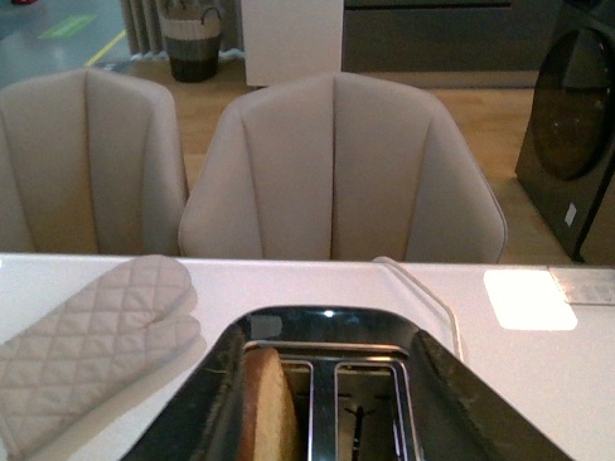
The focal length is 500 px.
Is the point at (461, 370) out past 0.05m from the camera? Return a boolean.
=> true
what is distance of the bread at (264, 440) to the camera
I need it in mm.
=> It's roughly 251mm from the lens.
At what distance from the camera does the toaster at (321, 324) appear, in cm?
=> Estimated at 35.3cm.
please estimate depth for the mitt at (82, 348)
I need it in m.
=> It's about 0.529m away.
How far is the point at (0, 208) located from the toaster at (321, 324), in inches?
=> 30.5in
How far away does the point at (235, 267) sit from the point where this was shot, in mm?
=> Close to 701mm.
